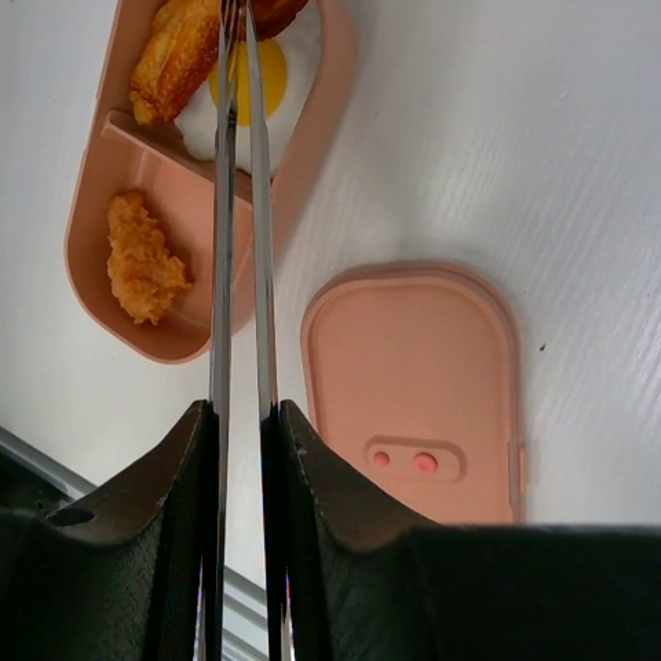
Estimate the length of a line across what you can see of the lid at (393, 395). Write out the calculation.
Physical size: about 9.8 cm
Endpoints: (308, 399), (517, 390)
Size in the image = sqrt((517 - 308)^2 + (399 - 390)^2) = 209 px
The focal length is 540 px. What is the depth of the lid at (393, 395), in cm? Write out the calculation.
Depth = focal length * physical size / size in the image = 540 * 9.8 / 209 = 25.3 cm
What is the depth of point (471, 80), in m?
0.213
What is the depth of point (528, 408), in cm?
23.8
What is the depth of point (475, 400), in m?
0.240
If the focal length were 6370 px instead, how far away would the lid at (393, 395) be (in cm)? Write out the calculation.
Depth = focal length * physical size / size in the image = 6370 * 9.8 / 209 = 298.7 cm
